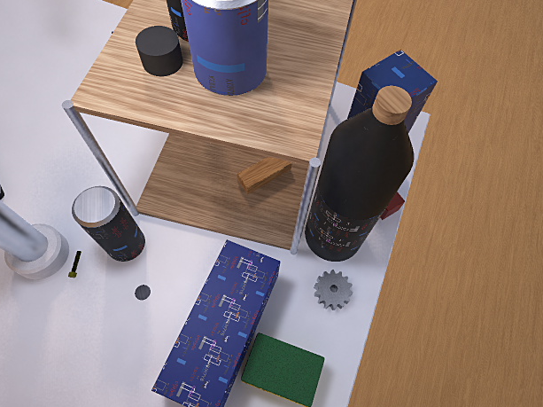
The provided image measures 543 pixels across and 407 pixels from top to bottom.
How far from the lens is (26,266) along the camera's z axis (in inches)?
21.69

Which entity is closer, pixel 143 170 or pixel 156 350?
pixel 156 350

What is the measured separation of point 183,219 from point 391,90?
375mm

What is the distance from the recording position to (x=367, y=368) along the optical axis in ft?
4.458

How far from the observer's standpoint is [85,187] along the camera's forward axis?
2.105 feet

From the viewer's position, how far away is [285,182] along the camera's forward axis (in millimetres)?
646

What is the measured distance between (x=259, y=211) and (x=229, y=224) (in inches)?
1.94

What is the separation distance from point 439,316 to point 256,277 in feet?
3.765

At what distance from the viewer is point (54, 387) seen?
0.524m

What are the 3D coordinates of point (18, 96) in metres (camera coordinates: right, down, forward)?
(-0.430, -0.183, 0.712)

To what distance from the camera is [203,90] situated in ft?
1.352

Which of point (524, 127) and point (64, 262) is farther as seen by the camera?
point (524, 127)

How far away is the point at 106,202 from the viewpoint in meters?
0.485

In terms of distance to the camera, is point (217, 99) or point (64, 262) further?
point (64, 262)

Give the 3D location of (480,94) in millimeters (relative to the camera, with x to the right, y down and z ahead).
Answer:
(997, -520, 1891)

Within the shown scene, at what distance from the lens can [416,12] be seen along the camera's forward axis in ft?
6.963

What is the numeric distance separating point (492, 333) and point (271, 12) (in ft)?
4.587
